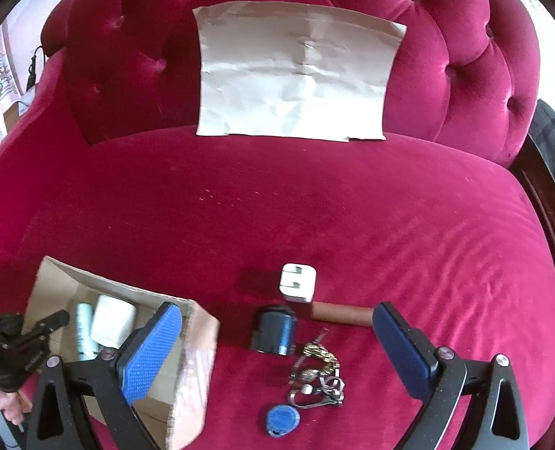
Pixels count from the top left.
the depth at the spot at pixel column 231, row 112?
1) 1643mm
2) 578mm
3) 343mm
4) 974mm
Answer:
3
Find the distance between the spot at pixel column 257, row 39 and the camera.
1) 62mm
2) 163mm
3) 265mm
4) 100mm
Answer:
3
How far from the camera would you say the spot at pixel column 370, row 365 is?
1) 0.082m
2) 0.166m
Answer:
2
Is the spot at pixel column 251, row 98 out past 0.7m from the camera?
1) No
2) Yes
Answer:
1
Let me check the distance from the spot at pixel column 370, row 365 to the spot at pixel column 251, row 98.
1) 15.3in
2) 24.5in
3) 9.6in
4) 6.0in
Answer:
1
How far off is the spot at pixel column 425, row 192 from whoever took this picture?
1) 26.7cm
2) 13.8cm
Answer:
1
